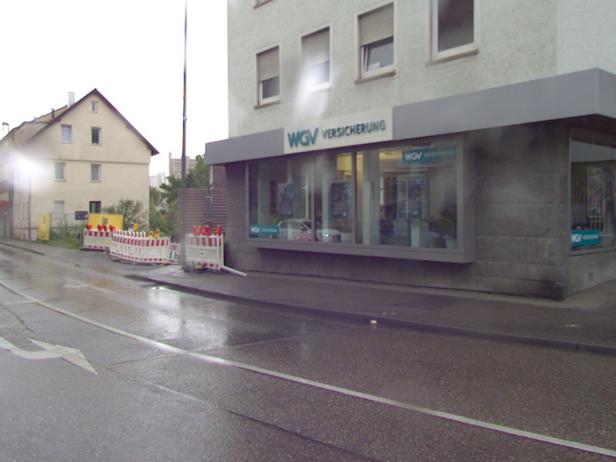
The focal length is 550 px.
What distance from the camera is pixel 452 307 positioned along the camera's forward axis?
438 inches

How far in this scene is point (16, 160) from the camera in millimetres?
44581

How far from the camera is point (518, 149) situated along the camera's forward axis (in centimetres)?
1014

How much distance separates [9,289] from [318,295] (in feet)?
25.7

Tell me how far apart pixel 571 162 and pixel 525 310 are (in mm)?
2549

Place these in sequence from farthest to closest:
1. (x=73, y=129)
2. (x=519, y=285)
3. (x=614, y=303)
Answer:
(x=73, y=129)
(x=519, y=285)
(x=614, y=303)

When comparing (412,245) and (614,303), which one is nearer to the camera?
(614,303)

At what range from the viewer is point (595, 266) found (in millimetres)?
10662

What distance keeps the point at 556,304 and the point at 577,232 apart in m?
1.43

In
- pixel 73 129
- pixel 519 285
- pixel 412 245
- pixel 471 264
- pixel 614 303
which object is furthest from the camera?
pixel 73 129

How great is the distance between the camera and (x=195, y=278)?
14923mm

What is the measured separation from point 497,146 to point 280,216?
7.07m

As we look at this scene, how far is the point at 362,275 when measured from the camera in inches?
506

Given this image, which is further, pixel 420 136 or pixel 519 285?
pixel 420 136

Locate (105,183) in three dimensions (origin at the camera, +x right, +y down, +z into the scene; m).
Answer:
(-16.26, -3.71, 42.83)

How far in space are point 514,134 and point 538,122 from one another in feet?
1.54

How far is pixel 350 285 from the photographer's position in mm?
12671

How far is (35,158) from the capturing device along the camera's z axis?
39432 millimetres

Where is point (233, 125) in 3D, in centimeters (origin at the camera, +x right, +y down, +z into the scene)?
(-225, -307, 1638)

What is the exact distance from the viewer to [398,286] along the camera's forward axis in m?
12.0

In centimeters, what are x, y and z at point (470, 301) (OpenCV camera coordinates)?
(293, 123, 1059)

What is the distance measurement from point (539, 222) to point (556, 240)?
399mm
